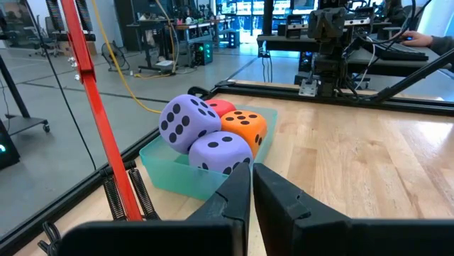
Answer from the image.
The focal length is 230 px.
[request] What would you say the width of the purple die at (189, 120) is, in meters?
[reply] Close to 0.097 meters.
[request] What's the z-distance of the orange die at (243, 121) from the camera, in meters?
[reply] 0.435 meters, roughly.
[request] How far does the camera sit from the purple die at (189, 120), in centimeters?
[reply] 37.9 centimeters, roughly.
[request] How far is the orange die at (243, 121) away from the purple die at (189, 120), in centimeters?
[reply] Approximately 10.8 centimeters.
